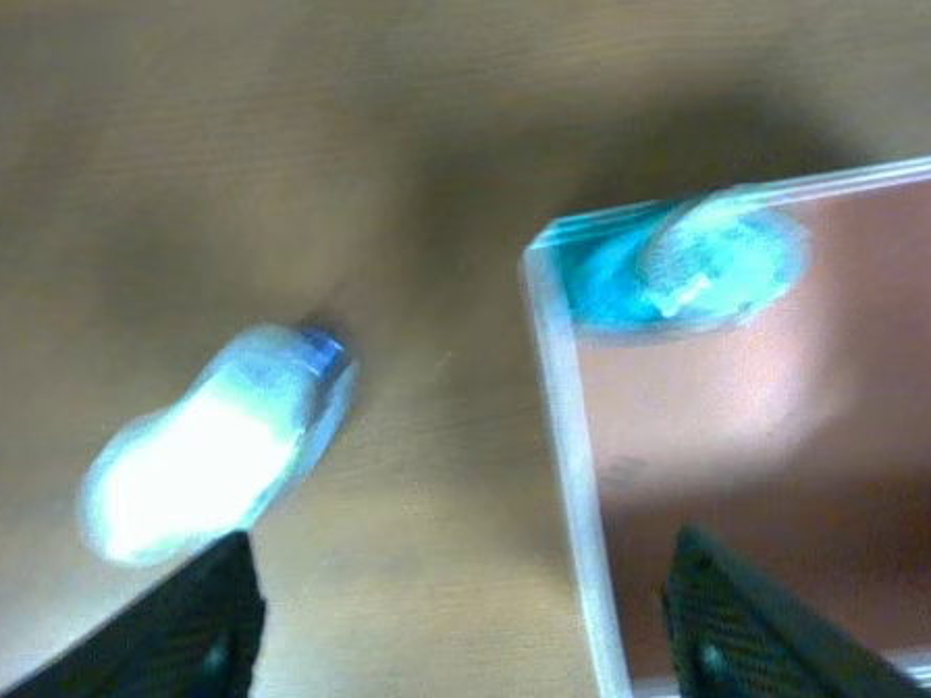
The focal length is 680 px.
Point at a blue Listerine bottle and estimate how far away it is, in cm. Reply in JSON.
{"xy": [202, 460], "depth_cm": 20.6}
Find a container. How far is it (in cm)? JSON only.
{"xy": [871, 431], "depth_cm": 34.0}
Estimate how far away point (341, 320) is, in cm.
35.2
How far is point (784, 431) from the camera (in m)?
0.343
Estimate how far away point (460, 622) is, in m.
0.355
